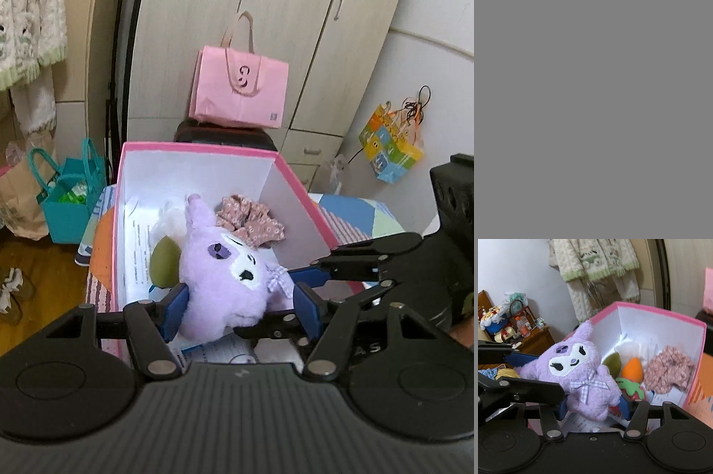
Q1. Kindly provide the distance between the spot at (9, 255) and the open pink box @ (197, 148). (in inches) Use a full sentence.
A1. The distance separating the spot at (9, 255) and the open pink box @ (197, 148) is roughly 43.7 in.

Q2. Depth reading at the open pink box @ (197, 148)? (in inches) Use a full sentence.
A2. The open pink box @ (197, 148) appears at a camera distance of 12.3 in.

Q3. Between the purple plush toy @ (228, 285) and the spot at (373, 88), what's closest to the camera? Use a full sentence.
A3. From the camera's viewpoint, the closer of the purple plush toy @ (228, 285) and the spot at (373, 88) is the purple plush toy @ (228, 285).

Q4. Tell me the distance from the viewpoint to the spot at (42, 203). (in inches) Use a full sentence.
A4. In camera coordinates, the spot at (42, 203) has a depth of 27.0 in.

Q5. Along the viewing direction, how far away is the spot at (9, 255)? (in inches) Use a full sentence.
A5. Judging by eye, the spot at (9, 255) is 34.2 in from the camera.

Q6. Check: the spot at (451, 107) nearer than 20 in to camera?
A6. No

